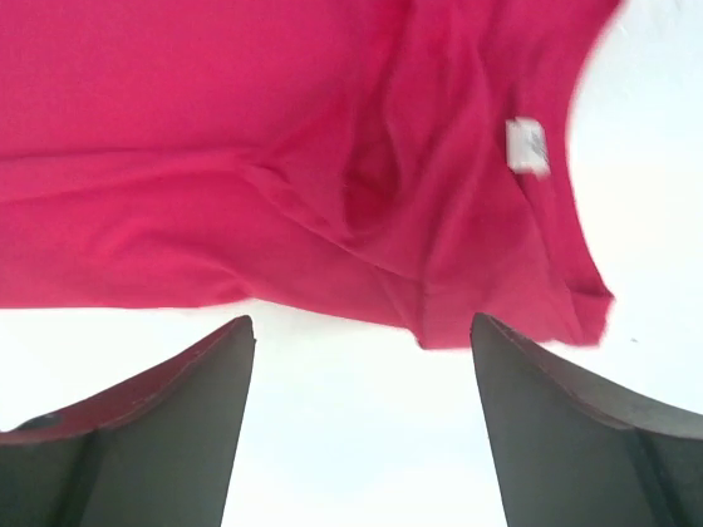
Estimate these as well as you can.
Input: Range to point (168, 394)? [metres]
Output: ~0.088 metres
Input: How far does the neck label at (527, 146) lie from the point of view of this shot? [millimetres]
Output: ~259 millimetres
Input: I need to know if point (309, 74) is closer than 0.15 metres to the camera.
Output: nope
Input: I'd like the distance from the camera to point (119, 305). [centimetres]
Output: ~35.3 centimetres
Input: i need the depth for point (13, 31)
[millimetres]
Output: ~344 millimetres
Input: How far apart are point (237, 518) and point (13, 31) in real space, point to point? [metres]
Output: ~0.392 metres
